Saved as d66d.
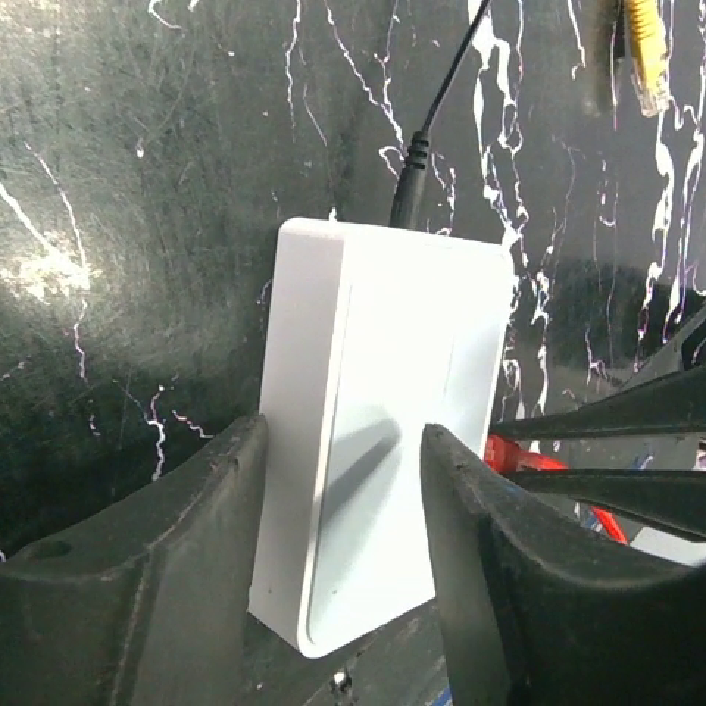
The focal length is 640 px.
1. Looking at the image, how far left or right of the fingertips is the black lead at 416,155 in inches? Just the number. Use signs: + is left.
-0.8
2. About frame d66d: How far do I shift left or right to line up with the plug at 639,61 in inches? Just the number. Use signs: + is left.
-4.4
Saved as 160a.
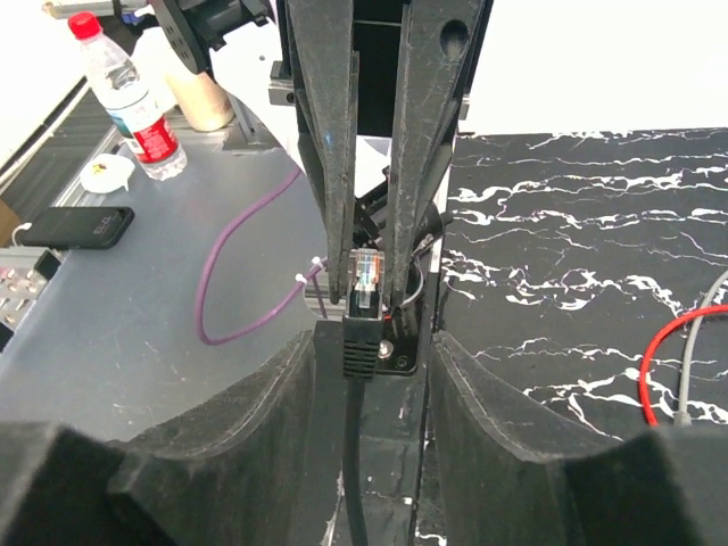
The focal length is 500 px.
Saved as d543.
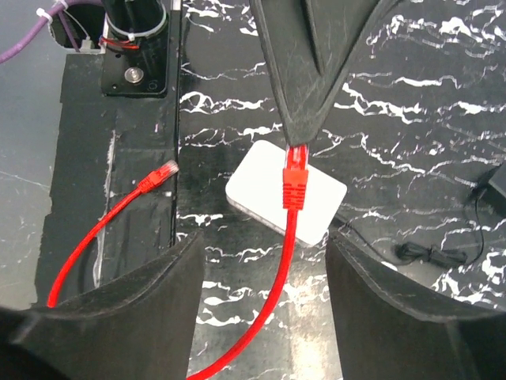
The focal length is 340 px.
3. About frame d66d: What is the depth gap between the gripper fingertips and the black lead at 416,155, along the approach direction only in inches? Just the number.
2.6
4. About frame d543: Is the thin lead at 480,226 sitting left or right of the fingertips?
right
